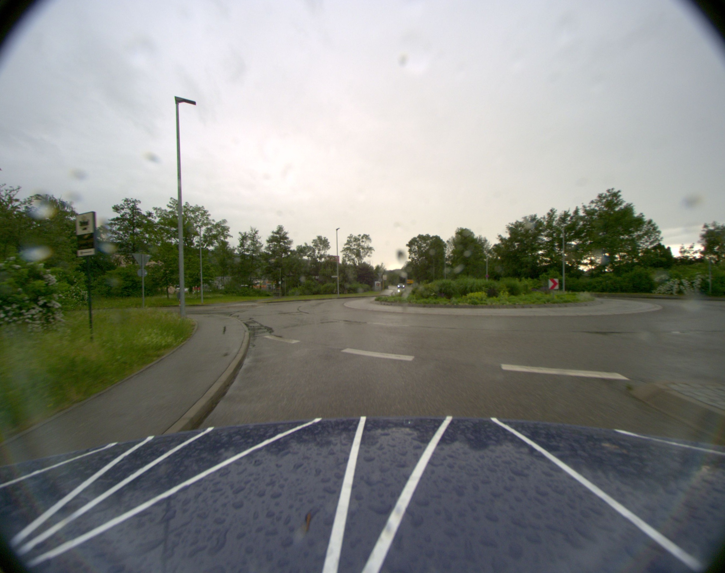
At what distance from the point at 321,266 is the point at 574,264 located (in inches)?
1962

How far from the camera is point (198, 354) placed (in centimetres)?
561

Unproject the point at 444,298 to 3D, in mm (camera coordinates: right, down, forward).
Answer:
(4606, 499, 14567)

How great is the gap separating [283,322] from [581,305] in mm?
14028

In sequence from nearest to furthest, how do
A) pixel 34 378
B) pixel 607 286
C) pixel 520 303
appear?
pixel 34 378 < pixel 520 303 < pixel 607 286

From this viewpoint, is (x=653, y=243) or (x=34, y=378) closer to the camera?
(x=34, y=378)

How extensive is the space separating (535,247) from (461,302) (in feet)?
93.0

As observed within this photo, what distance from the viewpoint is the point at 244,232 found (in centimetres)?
4675

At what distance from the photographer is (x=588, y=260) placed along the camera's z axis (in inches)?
1170

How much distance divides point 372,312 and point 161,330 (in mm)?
8499

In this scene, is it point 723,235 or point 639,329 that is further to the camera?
point 723,235

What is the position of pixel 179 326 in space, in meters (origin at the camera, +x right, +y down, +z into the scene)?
(-5.73, 1.17, 7.91)

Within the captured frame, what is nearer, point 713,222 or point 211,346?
point 211,346

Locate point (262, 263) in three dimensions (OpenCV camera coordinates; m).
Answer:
(-19.13, -4.82, 47.86)

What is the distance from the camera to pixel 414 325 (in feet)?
29.8

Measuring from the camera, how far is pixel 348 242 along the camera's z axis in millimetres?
72456

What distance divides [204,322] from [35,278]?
4557 millimetres

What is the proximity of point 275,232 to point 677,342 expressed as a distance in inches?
2386

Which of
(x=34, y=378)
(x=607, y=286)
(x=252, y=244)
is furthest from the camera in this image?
(x=252, y=244)

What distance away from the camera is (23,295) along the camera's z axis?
6432 mm

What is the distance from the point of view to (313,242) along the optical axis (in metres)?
65.5

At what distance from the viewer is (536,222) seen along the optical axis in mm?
39041

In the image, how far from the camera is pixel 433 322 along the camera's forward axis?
31.7 feet
